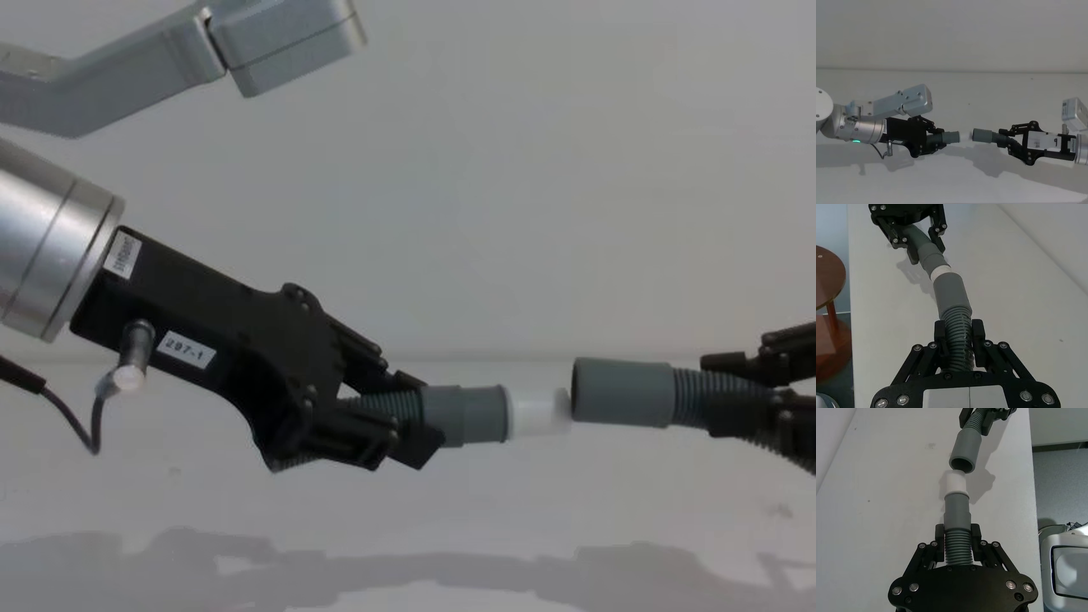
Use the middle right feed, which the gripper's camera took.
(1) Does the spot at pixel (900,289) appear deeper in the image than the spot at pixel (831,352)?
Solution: No
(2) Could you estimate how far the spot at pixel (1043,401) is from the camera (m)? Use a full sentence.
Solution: From where the picture was taken, the spot at pixel (1043,401) is about 0.104 m away.
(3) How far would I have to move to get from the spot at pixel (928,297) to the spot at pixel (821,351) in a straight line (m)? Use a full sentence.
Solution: The straight-line distance between the spot at pixel (928,297) and the spot at pixel (821,351) is 0.932 m.
